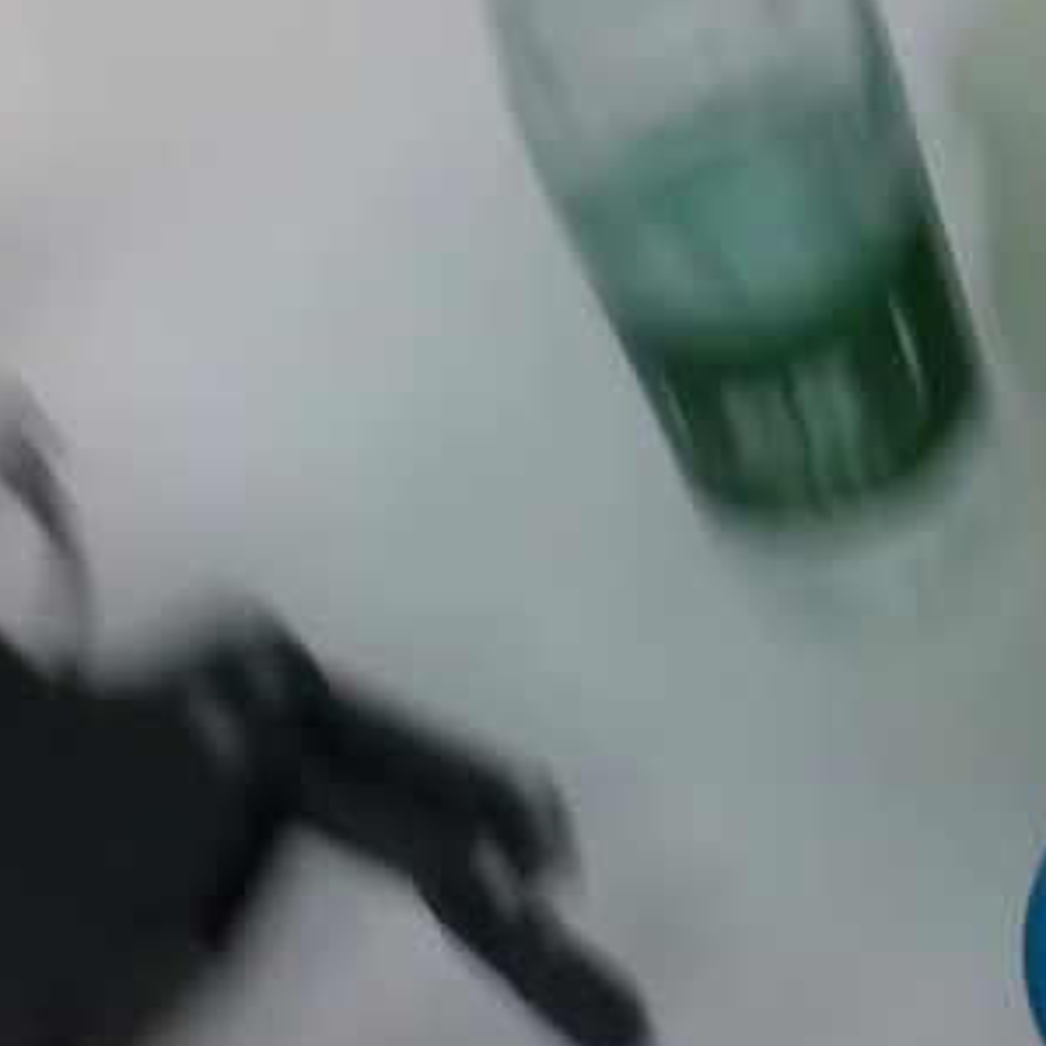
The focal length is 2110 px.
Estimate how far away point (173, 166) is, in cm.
50.6
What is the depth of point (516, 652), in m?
0.398
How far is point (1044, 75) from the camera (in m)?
0.390
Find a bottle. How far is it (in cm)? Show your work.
Location: (753, 260)
Edge pixels: (520, 123), (878, 13)
Apparent size = √((878 − 520)² + (123 − 13)²) = 375 px
Actual size ≈ 5.6 cm
Distance from the camera = focal length × actual size ÷ apparent size = 2110 × 5.6 ÷ 375 = 31.5 cm
